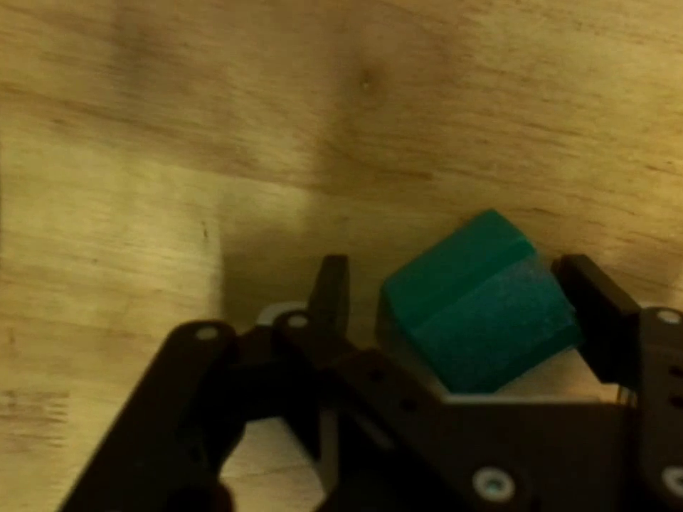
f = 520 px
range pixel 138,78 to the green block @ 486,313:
12 cm
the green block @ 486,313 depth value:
14 cm
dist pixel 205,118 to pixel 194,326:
7 cm
